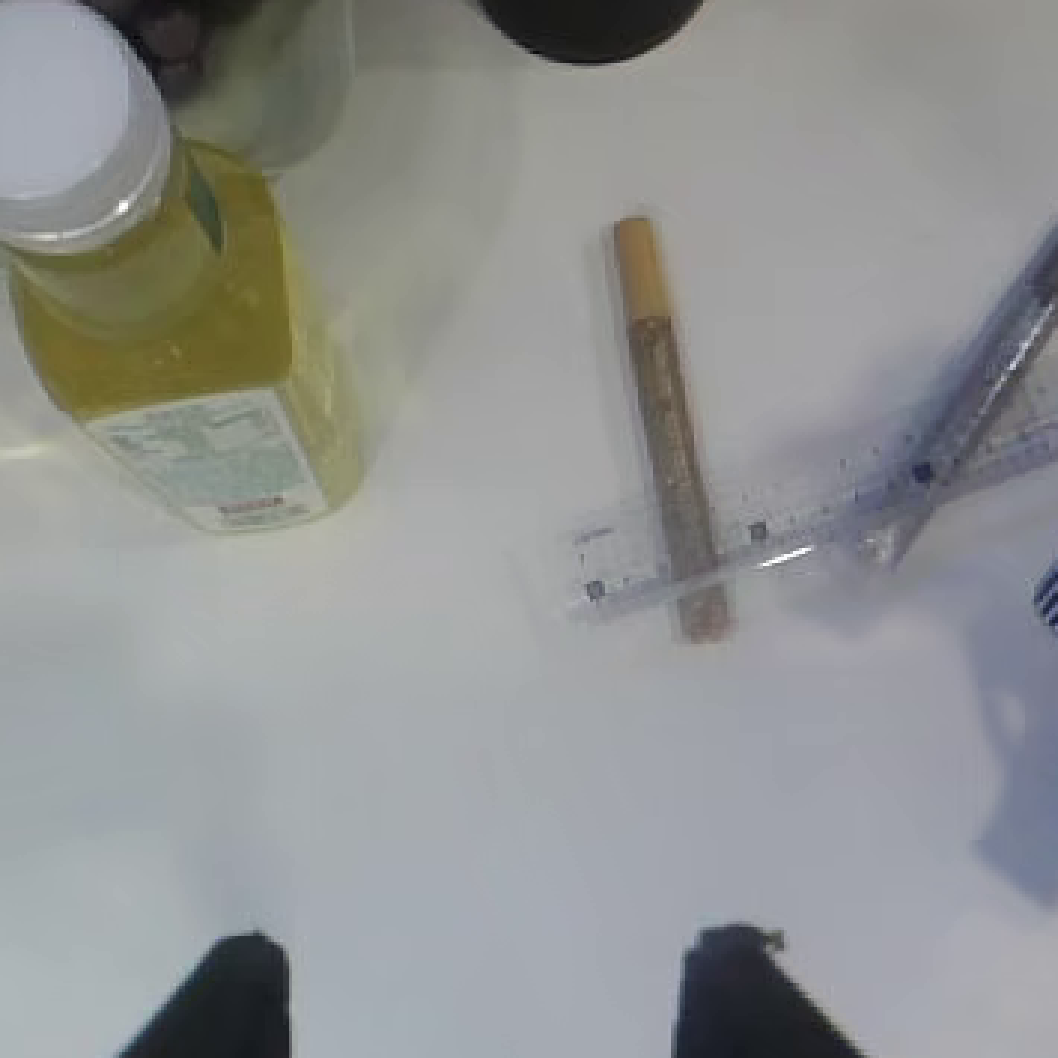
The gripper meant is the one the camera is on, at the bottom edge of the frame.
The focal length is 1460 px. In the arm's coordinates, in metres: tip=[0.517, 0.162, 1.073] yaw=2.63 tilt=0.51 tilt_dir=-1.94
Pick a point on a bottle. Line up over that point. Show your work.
Bottle: pixel (165, 308)
Going straight down, the gripper lands at: (548, 907)
Offset right in the picture ≈ -0.073 m
Offset up in the picture ≈ 0.122 m
Picture right, in the arm's axes = (cos(yaw), sin(yaw)) = (cos(2.63), sin(2.63)) = (-0.872, 0.490)
Picture up, in the arm's axes = (-sin(yaw), cos(yaw)) = (-0.490, -0.872)
Move = offset right × picture right + offset up × picture up = -0.073 × (-0.872, 0.490) + 0.122 × (-0.490, -0.872) = (0.004, -0.142) m
New position = tip + move = (0.517, 0.162) + (0.004, -0.142) = (0.521, 0.020) m
Length of the move = √(0.004² + (-0.142)²) = 0.142 m
Already lined up (within 0.02 m)? 0.142 ≥ 0.02, so no
